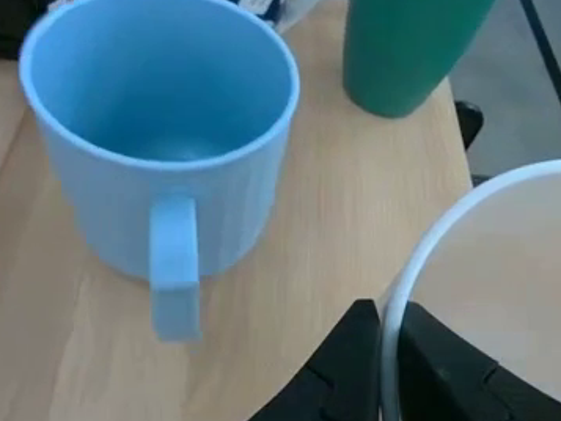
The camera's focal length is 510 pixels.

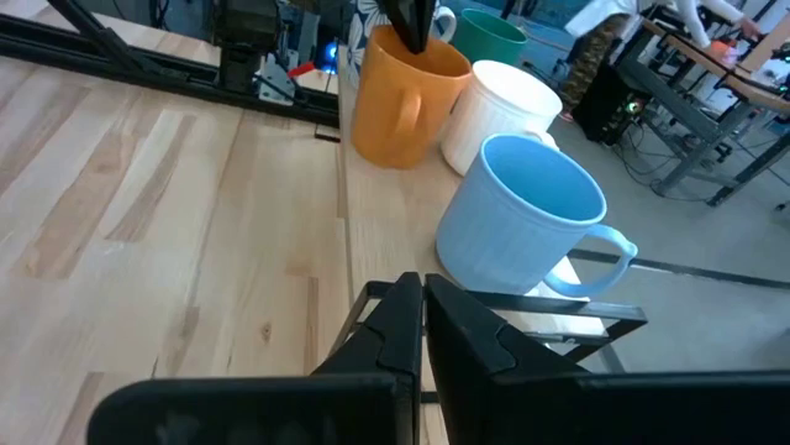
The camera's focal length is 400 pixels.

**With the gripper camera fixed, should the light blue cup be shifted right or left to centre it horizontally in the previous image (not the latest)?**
right

